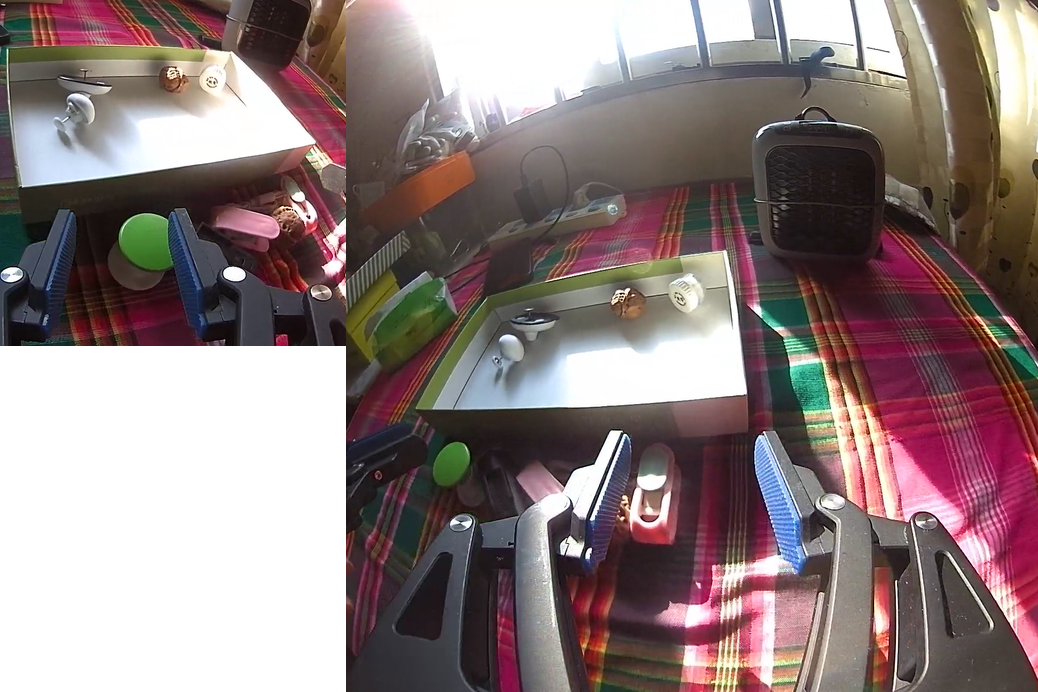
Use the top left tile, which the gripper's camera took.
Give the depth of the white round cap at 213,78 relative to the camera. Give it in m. 0.295
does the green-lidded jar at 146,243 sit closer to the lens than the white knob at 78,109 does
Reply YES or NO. YES
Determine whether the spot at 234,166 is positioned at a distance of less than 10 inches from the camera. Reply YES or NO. YES
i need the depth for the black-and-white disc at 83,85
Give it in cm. 21.5
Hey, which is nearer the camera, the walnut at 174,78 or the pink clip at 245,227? pink clip
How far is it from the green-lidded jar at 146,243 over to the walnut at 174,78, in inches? 6.9
